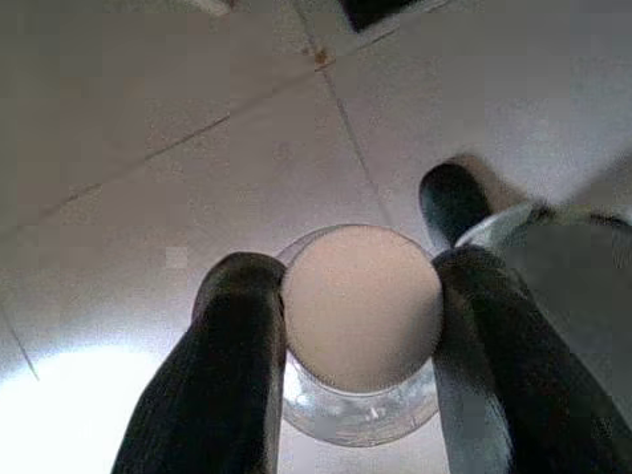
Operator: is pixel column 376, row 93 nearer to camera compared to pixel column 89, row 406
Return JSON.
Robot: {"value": true}
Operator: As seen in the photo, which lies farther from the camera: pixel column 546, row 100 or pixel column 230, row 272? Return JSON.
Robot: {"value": "pixel column 546, row 100"}
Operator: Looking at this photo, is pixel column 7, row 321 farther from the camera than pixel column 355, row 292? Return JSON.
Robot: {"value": true}
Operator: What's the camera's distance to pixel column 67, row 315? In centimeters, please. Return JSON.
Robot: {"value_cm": 73.2}
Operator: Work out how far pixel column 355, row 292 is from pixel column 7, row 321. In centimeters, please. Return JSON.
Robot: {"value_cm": 80.3}
